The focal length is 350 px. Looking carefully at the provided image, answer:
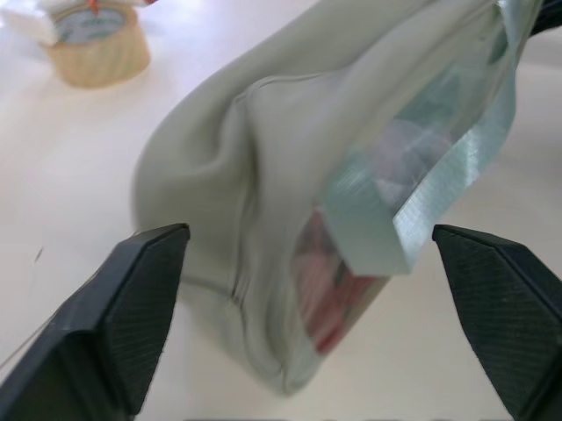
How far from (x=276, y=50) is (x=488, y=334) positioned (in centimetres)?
11.0

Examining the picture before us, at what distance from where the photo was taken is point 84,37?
365mm

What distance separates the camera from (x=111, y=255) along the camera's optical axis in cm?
7.3

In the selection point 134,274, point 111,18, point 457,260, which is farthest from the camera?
point 111,18

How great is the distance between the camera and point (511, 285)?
2.78 inches

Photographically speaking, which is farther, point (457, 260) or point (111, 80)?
point (111, 80)

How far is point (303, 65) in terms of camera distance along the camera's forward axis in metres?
0.123

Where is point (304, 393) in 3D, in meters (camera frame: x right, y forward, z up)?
(0.013, 0.202, -0.106)

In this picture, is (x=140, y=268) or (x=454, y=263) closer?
(x=140, y=268)

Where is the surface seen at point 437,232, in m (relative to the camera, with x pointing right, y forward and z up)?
(0.047, 0.103, -0.006)

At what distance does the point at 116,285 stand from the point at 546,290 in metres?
0.080

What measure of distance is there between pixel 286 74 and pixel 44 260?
245 mm

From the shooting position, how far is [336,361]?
8.28 inches

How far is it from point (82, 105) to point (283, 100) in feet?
1.131

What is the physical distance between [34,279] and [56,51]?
250 mm

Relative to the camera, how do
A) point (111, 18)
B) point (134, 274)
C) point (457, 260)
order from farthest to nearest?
point (111, 18) → point (457, 260) → point (134, 274)

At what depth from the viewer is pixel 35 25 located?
0.347 metres

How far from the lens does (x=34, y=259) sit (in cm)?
26.3

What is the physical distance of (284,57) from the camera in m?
0.124

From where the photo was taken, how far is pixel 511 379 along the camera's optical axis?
0.229ft

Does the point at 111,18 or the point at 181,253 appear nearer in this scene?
the point at 181,253

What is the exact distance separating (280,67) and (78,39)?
348 millimetres

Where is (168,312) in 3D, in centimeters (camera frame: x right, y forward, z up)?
(-2.8, 8.5, -2.5)
